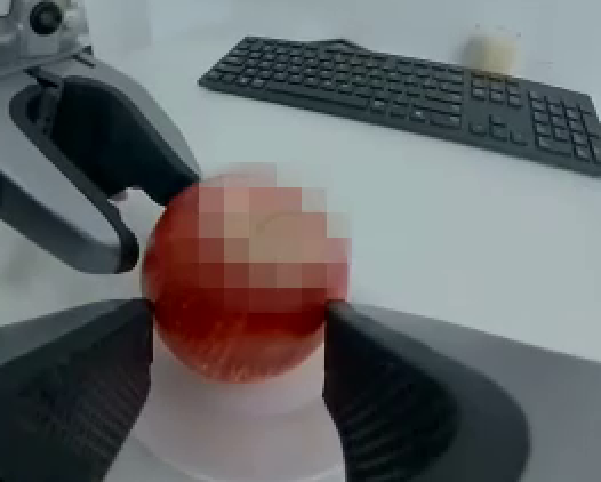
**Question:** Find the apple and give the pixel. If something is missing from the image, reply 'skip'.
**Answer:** <243, 277>

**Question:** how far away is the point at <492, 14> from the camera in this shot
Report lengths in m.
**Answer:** 0.366 meters.

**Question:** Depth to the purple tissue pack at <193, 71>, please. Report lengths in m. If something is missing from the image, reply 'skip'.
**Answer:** skip

